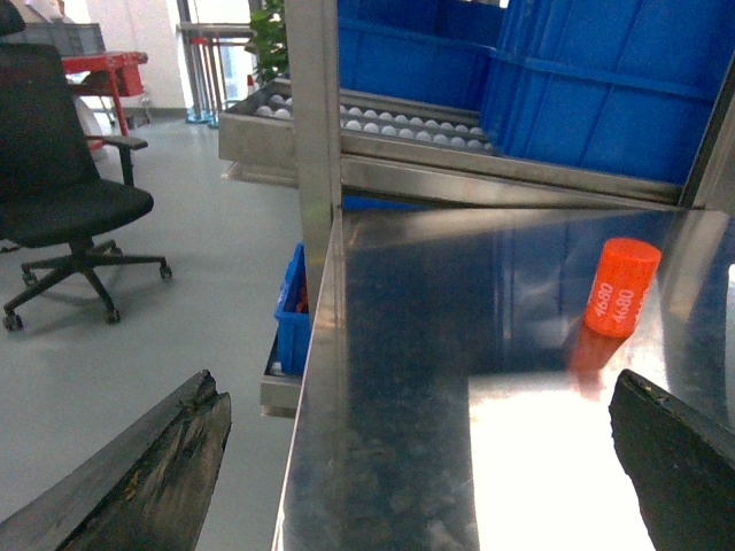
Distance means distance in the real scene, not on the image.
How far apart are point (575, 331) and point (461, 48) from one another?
36.29 inches

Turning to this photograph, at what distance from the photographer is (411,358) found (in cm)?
40.5

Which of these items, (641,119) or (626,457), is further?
(641,119)

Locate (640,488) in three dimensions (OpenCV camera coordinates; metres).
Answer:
(0.053, 0.041, 0.091)

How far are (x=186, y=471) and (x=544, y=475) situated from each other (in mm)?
277

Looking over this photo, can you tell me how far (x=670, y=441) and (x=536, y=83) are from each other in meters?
0.768

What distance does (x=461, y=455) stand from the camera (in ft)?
1.028

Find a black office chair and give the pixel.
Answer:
(69, 195)

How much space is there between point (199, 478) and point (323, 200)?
659 millimetres

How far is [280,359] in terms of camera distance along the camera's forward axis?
3.396 feet

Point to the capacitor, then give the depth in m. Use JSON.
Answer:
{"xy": [620, 288], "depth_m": 0.408}

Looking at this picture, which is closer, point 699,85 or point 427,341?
point 427,341

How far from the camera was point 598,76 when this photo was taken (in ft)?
2.347

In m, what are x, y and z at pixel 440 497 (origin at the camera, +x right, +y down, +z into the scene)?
(0.041, 0.133, 0.285)

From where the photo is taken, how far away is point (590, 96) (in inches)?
29.13

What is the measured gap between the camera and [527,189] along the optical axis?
733 mm

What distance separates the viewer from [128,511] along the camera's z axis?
67 mm

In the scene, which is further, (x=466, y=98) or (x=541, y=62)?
(x=466, y=98)

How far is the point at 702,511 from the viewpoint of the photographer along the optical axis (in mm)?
74
